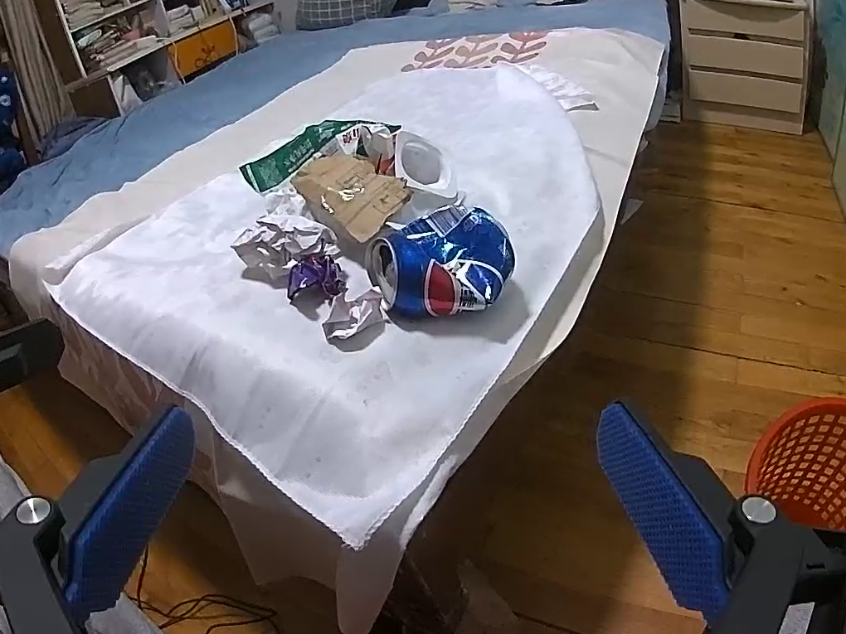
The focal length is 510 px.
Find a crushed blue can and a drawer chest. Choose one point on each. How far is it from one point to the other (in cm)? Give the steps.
Crushed blue can: at (448, 261), depth ≈ 36.4 cm
Drawer chest: at (743, 48), depth ≈ 140.1 cm
Gap in the image plane ≈ 143.5 cm
Depth gap = 140.1 - 36.4 = 103.7 cm
Straight-line distance = sqrt(gap in the image plane^2 + depth gap^2) = sqrt(143.5^2 + 103.7^2) = 177.0 cm
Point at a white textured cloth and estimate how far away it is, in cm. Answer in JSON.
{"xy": [347, 429], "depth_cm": 30.5}
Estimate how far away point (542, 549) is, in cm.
66.5
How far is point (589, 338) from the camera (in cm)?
98.6
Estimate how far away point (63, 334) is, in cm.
57.7
